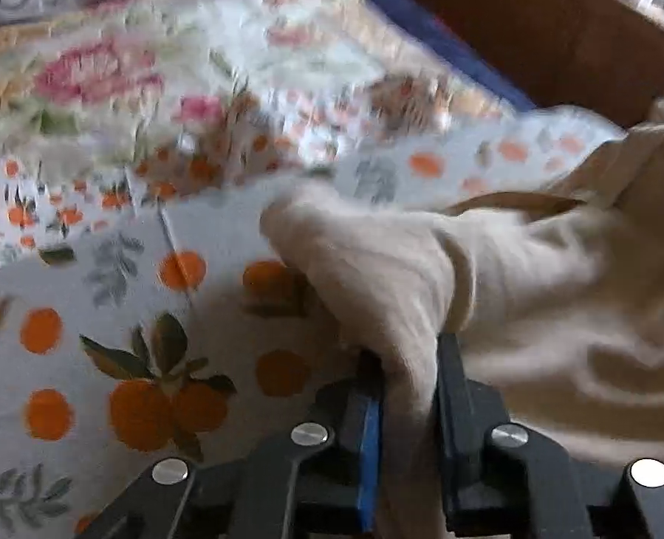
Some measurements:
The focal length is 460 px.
Report the point-to-point distance between the bed seen at (53, 333) and point (448, 5).
=> 1.746m
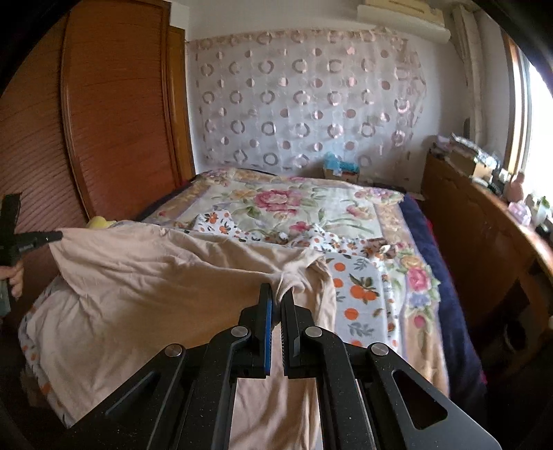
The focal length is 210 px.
Report the point-to-point distance between point (376, 88) and point (440, 240).
=> 1.392m
